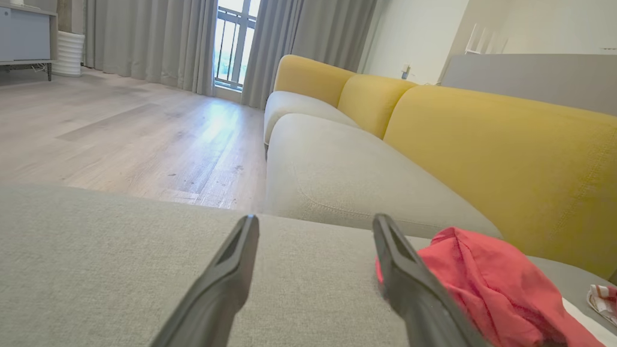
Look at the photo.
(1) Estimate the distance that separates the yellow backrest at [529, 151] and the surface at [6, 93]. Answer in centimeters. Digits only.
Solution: 262.4
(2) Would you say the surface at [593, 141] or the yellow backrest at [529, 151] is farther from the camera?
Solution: yellow backrest at [529, 151]
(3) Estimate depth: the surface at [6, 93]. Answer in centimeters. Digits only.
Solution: 174.0
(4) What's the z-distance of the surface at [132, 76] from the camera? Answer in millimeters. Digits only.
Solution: 3300
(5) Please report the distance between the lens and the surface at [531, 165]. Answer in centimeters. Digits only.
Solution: 74.2
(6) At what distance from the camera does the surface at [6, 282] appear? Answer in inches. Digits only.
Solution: 8.0
